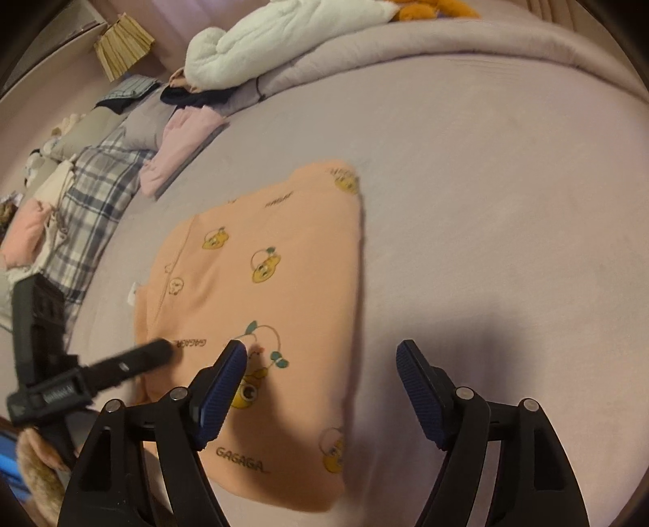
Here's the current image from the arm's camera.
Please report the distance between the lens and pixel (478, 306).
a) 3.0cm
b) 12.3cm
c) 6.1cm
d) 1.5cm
b) 12.3cm
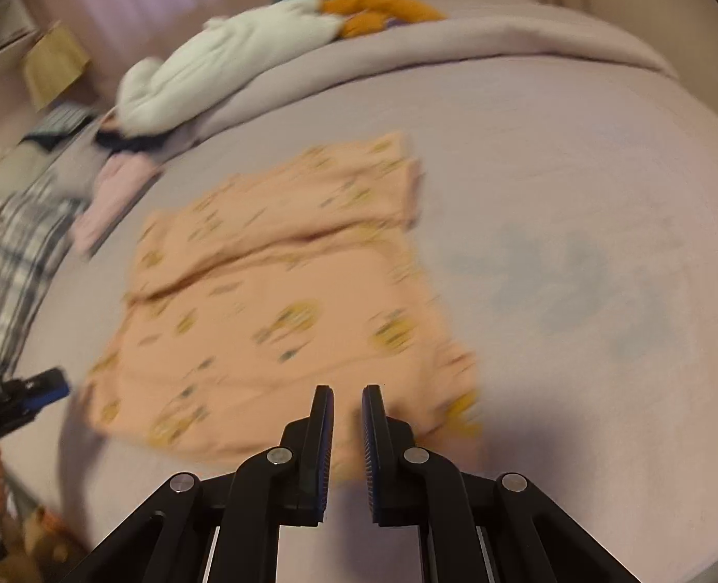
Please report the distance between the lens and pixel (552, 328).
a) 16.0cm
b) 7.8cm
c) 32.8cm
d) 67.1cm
a) 16.0cm
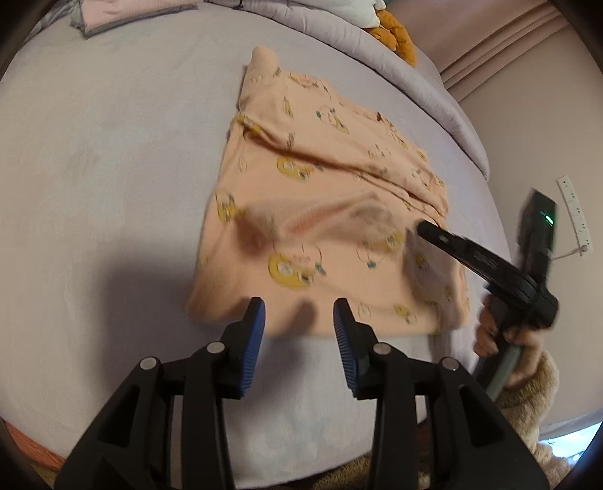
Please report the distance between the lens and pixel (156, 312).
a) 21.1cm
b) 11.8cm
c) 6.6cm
b) 11.8cm
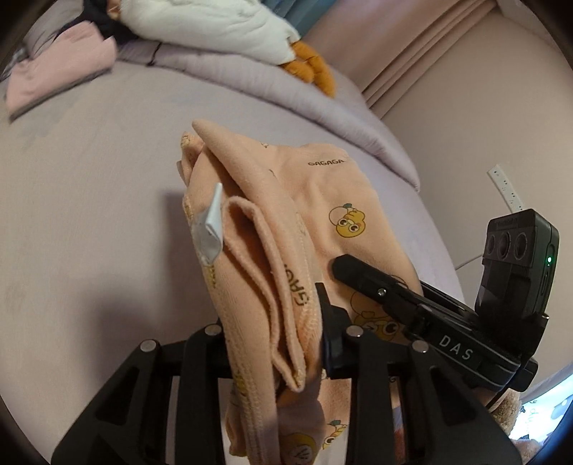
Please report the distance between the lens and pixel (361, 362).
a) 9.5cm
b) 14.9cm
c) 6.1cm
c) 6.1cm
